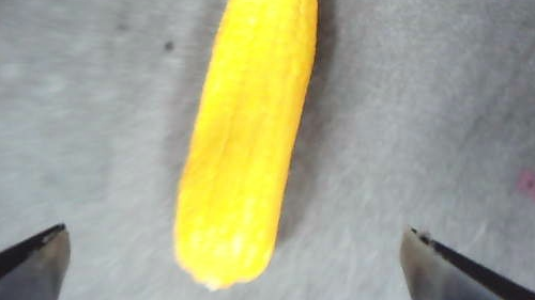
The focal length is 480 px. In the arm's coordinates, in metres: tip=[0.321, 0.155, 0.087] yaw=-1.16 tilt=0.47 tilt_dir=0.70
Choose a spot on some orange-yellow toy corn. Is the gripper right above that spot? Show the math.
Orange-yellow toy corn: at (232, 184)
Where the gripper would land: (260, 226)
Offset right in the picture ≈ -0.011 m
Offset up in the picture ≈ 0.016 m
Picture right, in the arm's axes = (cos(yaw), sin(yaw)) = (cos(-1.16), sin(-1.16)) = (0.399, -0.917)
Picture up, in the arm's axes = (-sin(yaw), cos(yaw)) = (0.917, 0.399)
Move = offset right × picture right + offset up × picture up = -0.011 × (0.399, -0.917) + 0.016 × (0.917, 0.399) = (0.010, 0.016) m
New position = tip + move = (0.321, 0.155) + (0.010, 0.016) = (0.331, 0.171) m
Distance to move = √(0.010² + 0.016²) = 0.019 m
Lined up (within 0.02 m)? 0.019 < 0.02, so yes
